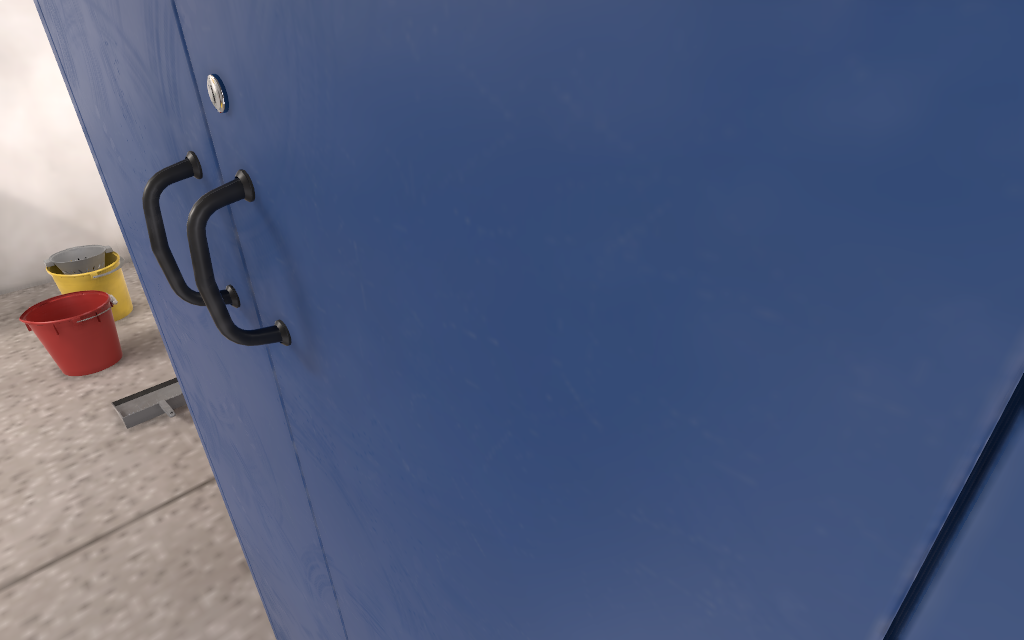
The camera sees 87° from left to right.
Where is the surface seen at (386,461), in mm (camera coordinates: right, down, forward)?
(-82, 92, 352)

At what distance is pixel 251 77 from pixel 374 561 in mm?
370

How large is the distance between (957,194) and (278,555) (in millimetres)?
864

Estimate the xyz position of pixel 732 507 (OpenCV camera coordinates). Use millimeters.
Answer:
(68, 58, 166)

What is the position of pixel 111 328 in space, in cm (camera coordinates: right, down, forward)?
(-161.7, 3.4, 217.3)

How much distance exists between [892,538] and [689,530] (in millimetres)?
62

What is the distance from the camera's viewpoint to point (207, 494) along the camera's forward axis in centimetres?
158.2

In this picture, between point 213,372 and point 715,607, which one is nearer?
point 715,607

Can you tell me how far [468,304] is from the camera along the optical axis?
225mm

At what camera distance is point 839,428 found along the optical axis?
134mm

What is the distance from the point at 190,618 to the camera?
4.094 ft

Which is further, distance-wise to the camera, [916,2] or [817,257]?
[817,257]

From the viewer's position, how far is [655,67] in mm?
134

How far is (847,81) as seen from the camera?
0.352 ft

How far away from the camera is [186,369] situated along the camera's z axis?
75.0 centimetres

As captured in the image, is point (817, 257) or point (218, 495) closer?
point (817, 257)

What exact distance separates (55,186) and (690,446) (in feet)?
12.19

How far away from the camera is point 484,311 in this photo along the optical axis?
0.718 feet

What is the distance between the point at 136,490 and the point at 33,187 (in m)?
2.16

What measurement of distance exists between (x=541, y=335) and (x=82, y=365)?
2.57 meters

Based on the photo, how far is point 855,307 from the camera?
121mm

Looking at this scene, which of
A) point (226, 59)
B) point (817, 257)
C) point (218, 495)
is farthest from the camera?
point (218, 495)

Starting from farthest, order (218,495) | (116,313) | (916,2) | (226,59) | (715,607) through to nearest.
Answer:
(116,313)
(218,495)
(226,59)
(715,607)
(916,2)
